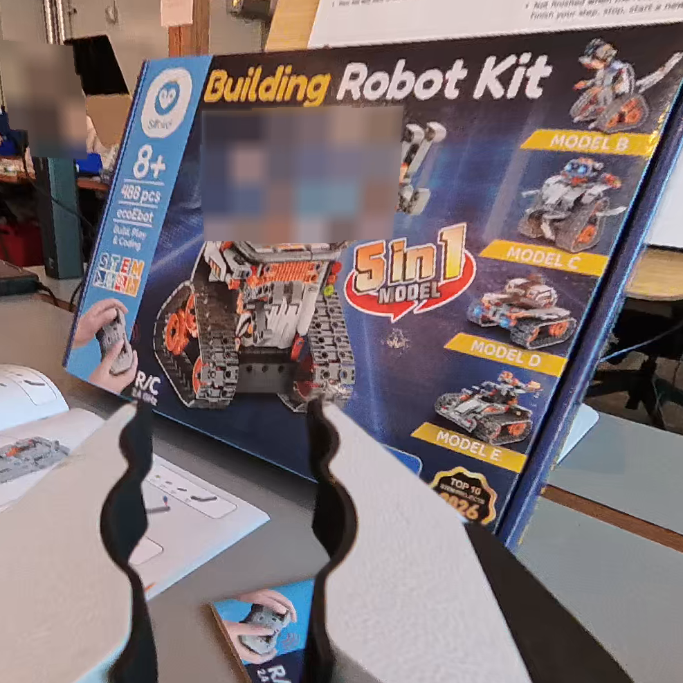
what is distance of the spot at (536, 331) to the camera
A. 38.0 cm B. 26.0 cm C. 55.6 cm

B

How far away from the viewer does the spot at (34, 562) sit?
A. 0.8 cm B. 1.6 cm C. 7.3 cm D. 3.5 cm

C

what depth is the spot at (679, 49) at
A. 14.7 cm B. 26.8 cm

B

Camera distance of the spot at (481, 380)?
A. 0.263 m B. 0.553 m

A

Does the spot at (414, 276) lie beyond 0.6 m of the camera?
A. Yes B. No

B

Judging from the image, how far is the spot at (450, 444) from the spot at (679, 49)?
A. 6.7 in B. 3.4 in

A

